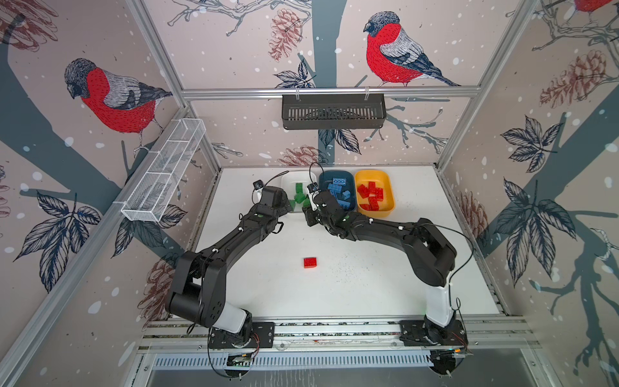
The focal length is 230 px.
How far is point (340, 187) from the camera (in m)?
1.120
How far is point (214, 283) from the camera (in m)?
0.437
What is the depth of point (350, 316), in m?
0.799
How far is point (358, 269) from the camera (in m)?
0.889
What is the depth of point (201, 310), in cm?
43.5
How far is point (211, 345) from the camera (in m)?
0.726
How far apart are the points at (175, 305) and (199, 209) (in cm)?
75.3
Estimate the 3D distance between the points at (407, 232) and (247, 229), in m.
0.389
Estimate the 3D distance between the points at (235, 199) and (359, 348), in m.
0.784
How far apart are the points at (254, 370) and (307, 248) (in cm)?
41.6
